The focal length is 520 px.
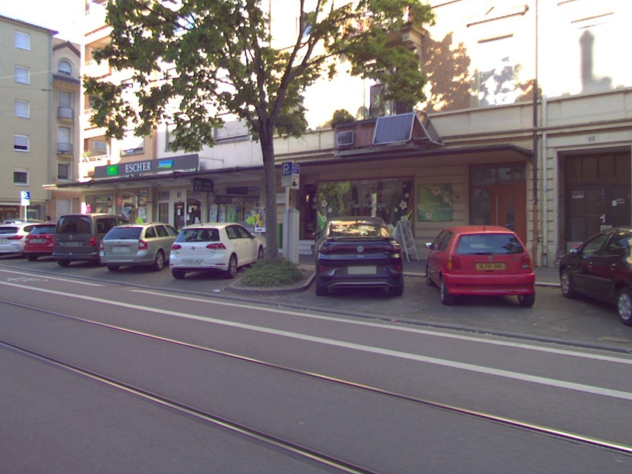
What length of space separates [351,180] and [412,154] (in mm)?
4050

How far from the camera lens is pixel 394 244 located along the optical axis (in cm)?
1056

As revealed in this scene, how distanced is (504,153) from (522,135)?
134 cm

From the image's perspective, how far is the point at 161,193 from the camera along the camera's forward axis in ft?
87.4

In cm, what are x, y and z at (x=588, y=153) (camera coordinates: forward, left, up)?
(1655, -816, 246)

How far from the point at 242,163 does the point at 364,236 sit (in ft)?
39.3

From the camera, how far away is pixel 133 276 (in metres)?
15.1

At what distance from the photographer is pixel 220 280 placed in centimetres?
1380

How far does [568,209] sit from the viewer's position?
1696cm

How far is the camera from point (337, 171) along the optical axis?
65.0 feet

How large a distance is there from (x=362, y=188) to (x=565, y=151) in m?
7.17

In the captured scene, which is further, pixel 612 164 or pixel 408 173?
pixel 408 173

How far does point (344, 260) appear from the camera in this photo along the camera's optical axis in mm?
10454

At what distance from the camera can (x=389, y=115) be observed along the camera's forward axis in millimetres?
18833

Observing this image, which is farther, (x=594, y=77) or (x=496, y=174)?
(x=496, y=174)

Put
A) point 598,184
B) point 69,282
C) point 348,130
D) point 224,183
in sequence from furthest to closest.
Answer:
1. point 224,183
2. point 348,130
3. point 598,184
4. point 69,282

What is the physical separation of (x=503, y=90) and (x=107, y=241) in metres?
13.0

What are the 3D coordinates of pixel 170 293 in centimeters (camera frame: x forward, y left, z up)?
(1230, 347, -130)

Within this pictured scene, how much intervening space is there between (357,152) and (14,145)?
34.7 meters

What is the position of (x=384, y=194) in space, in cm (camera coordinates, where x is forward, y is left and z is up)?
(2013, -257, 157)

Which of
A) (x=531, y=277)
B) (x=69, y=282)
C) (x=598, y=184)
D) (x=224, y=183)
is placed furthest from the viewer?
(x=224, y=183)

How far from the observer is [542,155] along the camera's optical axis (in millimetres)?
15962

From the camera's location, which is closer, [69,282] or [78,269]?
[69,282]
